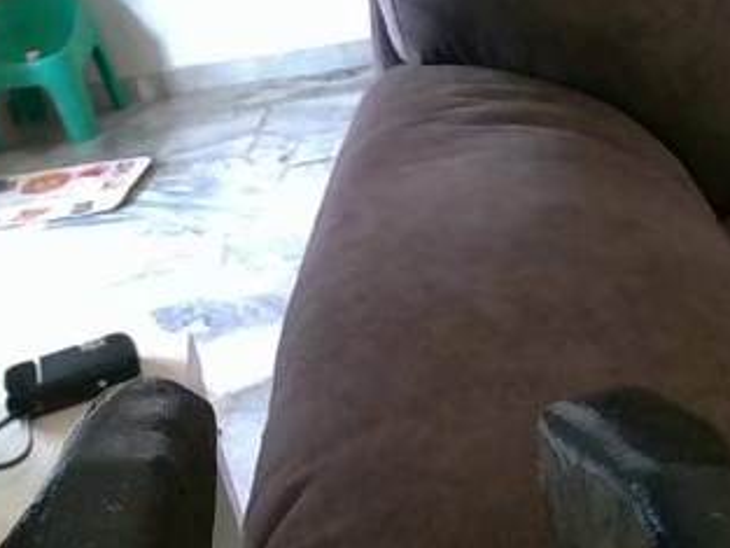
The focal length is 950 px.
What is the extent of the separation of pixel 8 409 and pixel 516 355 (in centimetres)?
61.5

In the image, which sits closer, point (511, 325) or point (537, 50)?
point (511, 325)

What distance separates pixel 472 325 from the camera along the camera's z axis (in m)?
0.389

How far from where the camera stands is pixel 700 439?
8.3 centimetres

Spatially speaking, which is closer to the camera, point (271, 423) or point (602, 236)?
point (271, 423)

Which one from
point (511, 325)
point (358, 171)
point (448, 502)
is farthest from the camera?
point (358, 171)

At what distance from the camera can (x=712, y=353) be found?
0.385m

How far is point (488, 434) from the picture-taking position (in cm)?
32.8

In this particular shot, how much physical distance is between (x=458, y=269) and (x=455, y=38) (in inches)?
15.85

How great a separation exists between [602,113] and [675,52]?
0.248 feet

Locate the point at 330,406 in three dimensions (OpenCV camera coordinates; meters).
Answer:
(-0.014, 0.053, 0.372)

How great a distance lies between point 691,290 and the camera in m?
0.438

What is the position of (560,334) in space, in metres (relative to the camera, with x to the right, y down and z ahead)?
(0.077, 0.024, 0.378)

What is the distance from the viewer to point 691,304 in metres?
0.423

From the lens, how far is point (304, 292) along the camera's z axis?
0.491 metres

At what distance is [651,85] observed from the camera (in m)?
0.759

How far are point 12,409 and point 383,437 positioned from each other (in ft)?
1.936

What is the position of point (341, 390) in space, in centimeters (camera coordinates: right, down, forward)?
(-1.0, 4.7, 37.7)

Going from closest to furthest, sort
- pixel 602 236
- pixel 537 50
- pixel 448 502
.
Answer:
pixel 448 502, pixel 602 236, pixel 537 50

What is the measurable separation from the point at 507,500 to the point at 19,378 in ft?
2.161

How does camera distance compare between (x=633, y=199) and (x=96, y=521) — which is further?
(x=633, y=199)

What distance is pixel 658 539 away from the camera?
70 millimetres

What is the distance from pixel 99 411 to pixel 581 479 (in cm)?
4.6
